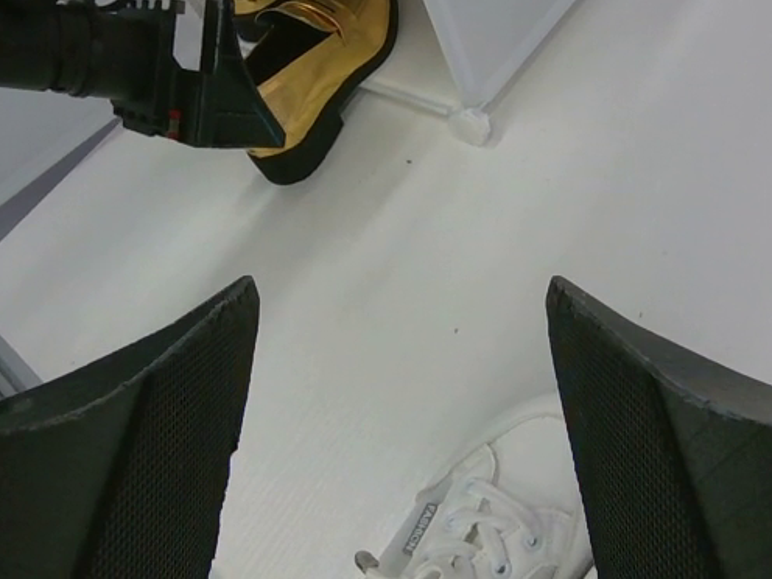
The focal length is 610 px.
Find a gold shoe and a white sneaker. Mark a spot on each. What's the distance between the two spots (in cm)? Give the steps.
Gold shoe: pixel (333, 35), depth: about 55.8 cm
White sneaker: pixel (501, 515), depth: about 28.2 cm
Offset in the image plane: about 32.2 cm
Depth offset = 55.8 - 28.2 = 27.6 cm
Total distance = sqrt(offset in the image plane^2 + depth offset^2) = sqrt(32.2^2 + 27.6^2) = 42.4 cm
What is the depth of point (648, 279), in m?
0.392
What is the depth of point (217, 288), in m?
0.521
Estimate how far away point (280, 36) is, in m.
0.574
